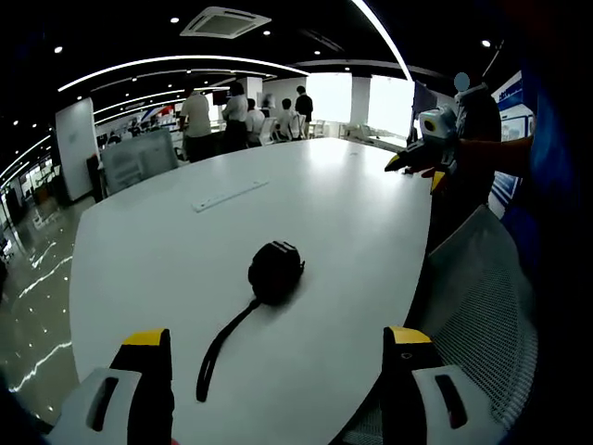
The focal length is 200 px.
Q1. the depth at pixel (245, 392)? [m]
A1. Maybe 0.180 m.

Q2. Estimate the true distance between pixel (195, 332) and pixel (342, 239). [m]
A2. That's roughly 0.348 m.

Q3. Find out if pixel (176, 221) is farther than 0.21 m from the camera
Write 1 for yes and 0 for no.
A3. 1

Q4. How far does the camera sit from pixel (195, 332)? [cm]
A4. 24.3 cm, roughly.

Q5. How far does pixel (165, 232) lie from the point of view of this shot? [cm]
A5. About 44.2 cm from the camera.

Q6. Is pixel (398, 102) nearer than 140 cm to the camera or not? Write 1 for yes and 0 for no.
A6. 0

